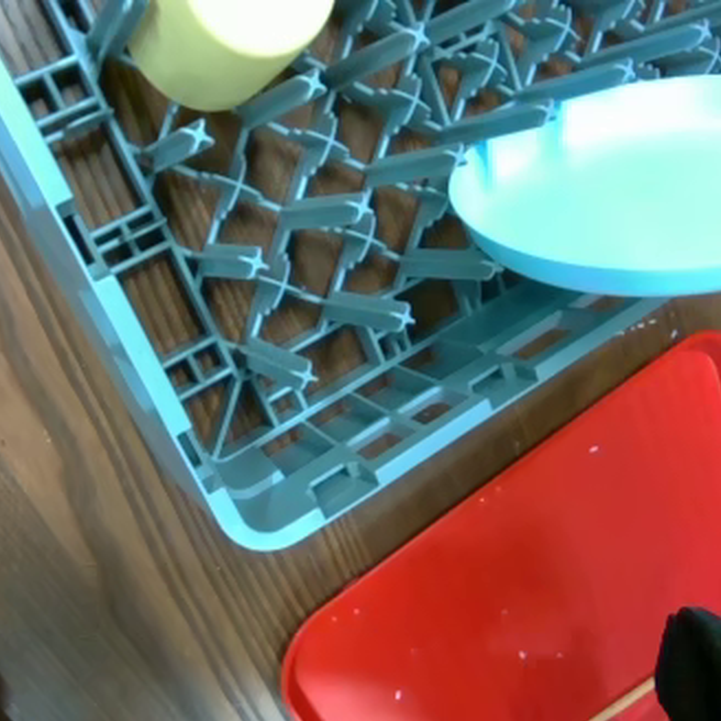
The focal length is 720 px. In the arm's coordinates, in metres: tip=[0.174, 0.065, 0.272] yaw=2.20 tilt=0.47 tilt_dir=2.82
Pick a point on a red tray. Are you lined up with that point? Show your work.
Red tray: at (486, 640)
Where the gripper would land: (88, 361)
Error right in the picture ≈ 0.256 m
Error up in the picture ≈ -0.206 m
Picture right, in the arm's axes = (cos(yaw), sin(yaw)) = (cos(2.20), sin(2.20)) = (-0.589, 0.808)
Picture up, in the arm's axes = (-sin(yaw), cos(yaw)) = (-0.808, -0.589)
Move = error right × picture right + error up × picture up = 0.256 × (-0.589, 0.808) + (-0.206) × (-0.808, -0.589) = (0.016, 0.328) m
Goal = tip + move = (0.174, 0.065) + (0.016, 0.328) = (0.190, 0.393) m
Length of the move = √(0.016² + 0.328²) = 0.328 m
Lined up (within 0.02 m)? 0.328 ≥ 0.02, so no
